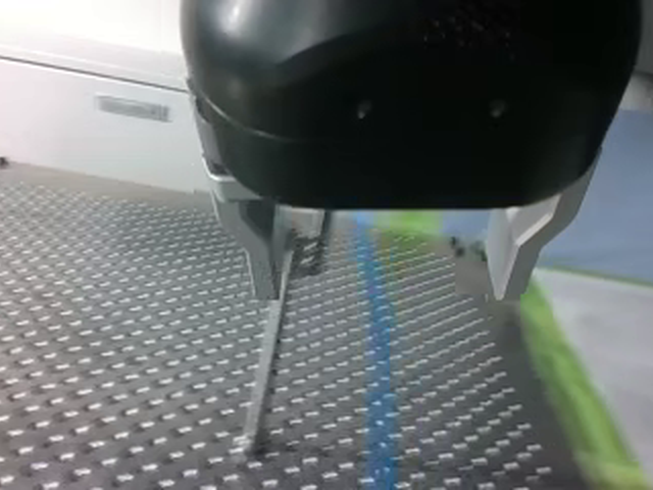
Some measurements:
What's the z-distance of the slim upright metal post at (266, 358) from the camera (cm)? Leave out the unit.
31.4
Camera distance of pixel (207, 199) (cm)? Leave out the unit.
68.8
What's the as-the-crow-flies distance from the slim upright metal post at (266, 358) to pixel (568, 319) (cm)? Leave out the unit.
36.5
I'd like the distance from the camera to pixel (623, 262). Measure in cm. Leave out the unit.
80.8
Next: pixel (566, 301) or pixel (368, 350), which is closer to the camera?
pixel (368, 350)
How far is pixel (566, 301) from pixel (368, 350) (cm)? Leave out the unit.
26.9
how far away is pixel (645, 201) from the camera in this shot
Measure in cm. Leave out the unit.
91.4
